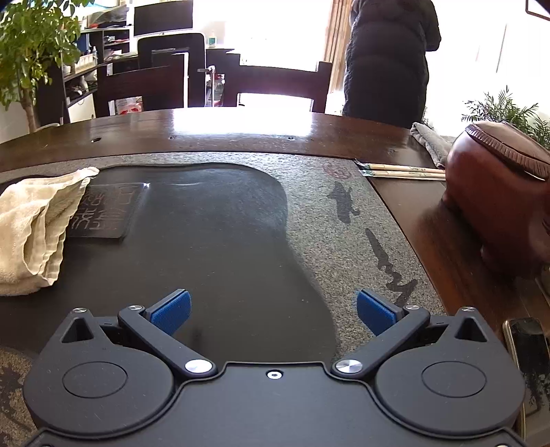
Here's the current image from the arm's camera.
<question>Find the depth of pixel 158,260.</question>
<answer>19.2 centimeters</answer>
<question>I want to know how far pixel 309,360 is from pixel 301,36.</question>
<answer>364.9 centimeters</answer>
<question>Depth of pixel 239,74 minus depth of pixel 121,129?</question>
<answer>40.5 centimeters</answer>
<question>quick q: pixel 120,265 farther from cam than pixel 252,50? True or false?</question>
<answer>false</answer>
